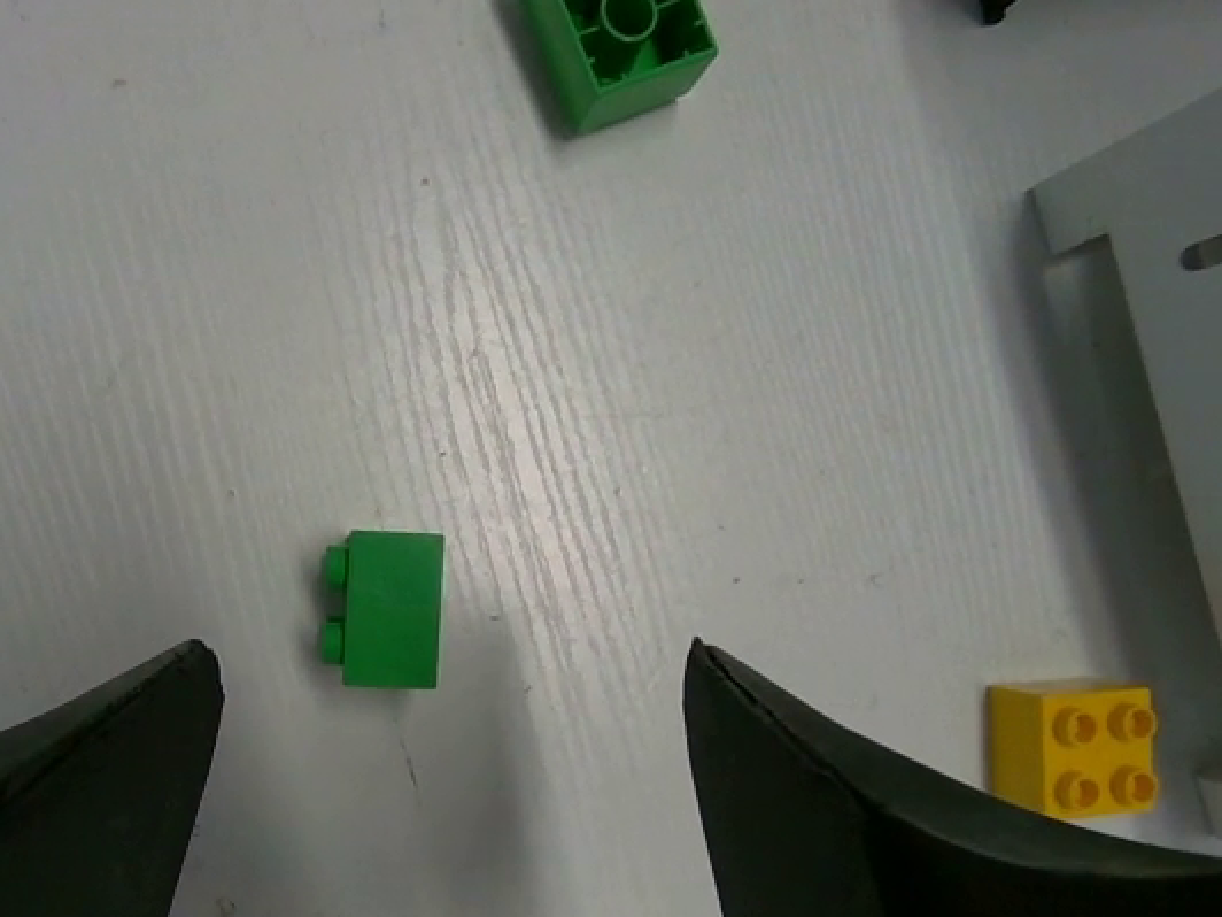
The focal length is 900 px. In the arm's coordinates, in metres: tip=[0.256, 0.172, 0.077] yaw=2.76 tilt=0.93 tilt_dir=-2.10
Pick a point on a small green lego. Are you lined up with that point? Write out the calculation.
Small green lego: pixel (382, 642)
Spot straight below the gripper: (424, 650)
Offset right in the image ≈ -0.008 m
Offset up in the image ≈ 0.001 m
Image right, in the arm's axes = (cos(yaw), sin(yaw)) = (cos(2.76), sin(2.76)) = (-0.928, 0.372)
Image up, in the arm's axes = (-sin(yaw), cos(yaw)) = (-0.372, -0.928)
Move = offset right × image right + offset up × image up = -0.008 × (-0.928, 0.372) + 0.001 × (-0.372, -0.928) = (0.007, -0.004) m
Target = tip + move = (0.256, 0.172) + (0.007, -0.004) = (0.263, 0.168) m
Length of the move = √(0.007² + (-0.004)²) = 0.008 m
Lined up (within 0.02 m)? 0.008 < 0.02, so yes
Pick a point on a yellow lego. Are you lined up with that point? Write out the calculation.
Yellow lego: pixel (1071, 745)
Spot straight below the gripper: (424, 650)
Offset right in the image ≈ 0.160 m
Offset up in the image ≈ -0.025 m
Image right, in the arm's axes = (cos(yaw), sin(yaw)) = (cos(2.76), sin(2.76)) = (-0.928, 0.372)
Image up, in the arm's axes = (-sin(yaw), cos(yaw)) = (-0.372, -0.928)
Move = offset right × image right + offset up × image up = 0.160 × (-0.928, 0.372) + (-0.025) × (-0.372, -0.928) = (-0.139, 0.083) m
Target = tip + move = (0.256, 0.172) + (-0.139, 0.083) = (0.117, 0.255) m
Length of the move = √((-0.139)² + 0.083²) = 0.162 m
Lined up (within 0.02 m)? 0.162 ≥ 0.02, so no
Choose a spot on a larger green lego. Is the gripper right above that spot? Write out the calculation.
Larger green lego: pixel (621, 58)
Spot straight below the gripper: (424, 650)
Offset right in the image ≈ 0.046 m
Offset up in the image ≈ 0.134 m
Image right, in the arm's axes = (cos(yaw), sin(yaw)) = (cos(2.76), sin(2.76)) = (-0.928, 0.372)
Image up, in the arm's axes = (-sin(yaw), cos(yaw)) = (-0.372, -0.928)
Move = offset right × image right + offset up × image up = 0.046 × (-0.928, 0.372) + 0.134 × (-0.372, -0.928) = (-0.093, -0.107) m
Target = tip + move = (0.256, 0.172) + (-0.093, -0.107) = (0.163, 0.065) m
Length of the move = √((-0.093)² + (-0.107)²) = 0.142 m
Lined up (within 0.02 m)? 0.142 ≥ 0.02, so no
